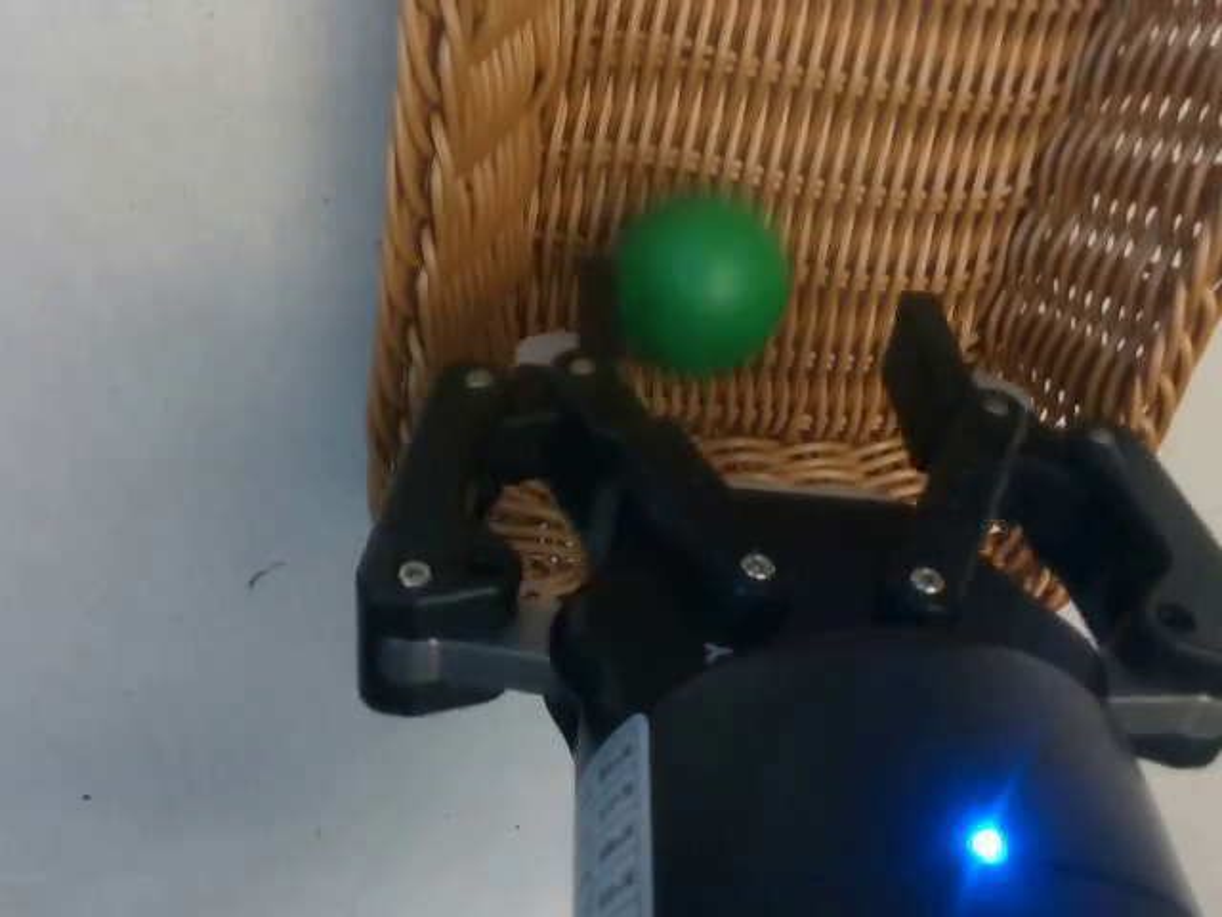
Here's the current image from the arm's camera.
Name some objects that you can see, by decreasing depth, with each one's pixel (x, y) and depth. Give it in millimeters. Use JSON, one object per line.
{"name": "brown wicker basket", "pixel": [1051, 170], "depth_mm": 298}
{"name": "green ball", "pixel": [703, 283], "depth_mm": 261}

